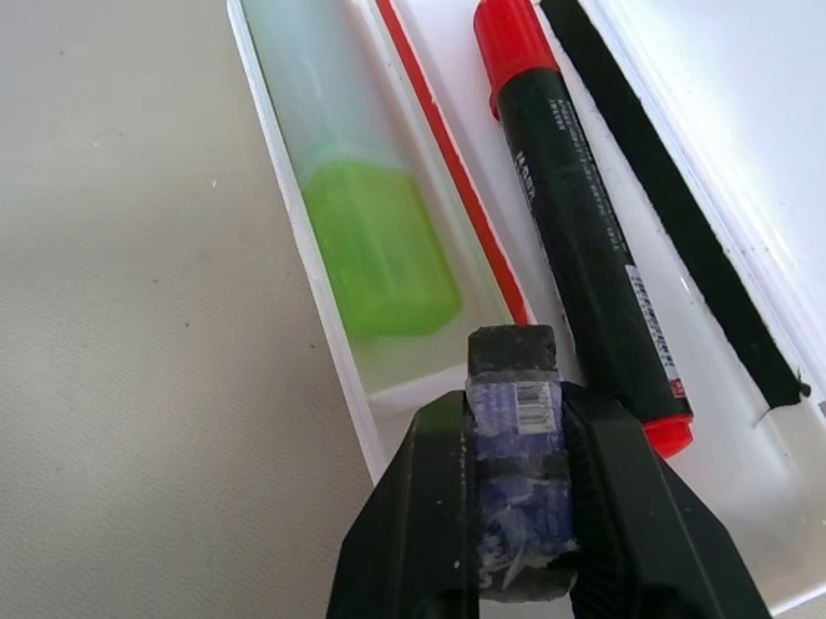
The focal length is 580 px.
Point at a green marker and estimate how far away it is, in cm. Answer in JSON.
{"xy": [370, 238], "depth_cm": 11.3}
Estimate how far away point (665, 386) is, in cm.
10.1
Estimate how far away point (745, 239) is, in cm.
11.6
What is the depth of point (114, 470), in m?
0.11
